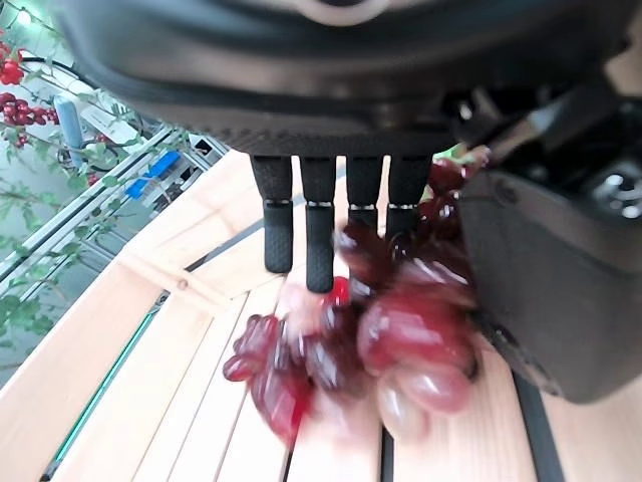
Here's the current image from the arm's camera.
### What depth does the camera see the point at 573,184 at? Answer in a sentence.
Measured from the camera, the point at 573,184 is 61 mm away.

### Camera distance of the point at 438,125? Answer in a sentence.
From the look of it, the point at 438,125 is 65 mm from the camera.

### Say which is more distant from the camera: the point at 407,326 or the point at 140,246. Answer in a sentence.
Comparing how far the point at 407,326 and the point at 140,246 are from the camera, the farther is the point at 140,246.

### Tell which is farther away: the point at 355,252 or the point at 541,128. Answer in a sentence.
Measured from the camera, the farther of the point at 355,252 and the point at 541,128 is the point at 355,252.

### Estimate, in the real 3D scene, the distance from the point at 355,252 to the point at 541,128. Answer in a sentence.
Measured point to point, the point at 355,252 and the point at 541,128 are 87 mm apart.

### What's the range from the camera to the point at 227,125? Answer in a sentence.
The distance from the camera to the point at 227,125 comes out to 63 mm.

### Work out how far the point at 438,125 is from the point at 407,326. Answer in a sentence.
Measured point to point, the point at 438,125 and the point at 407,326 are 83 mm apart.

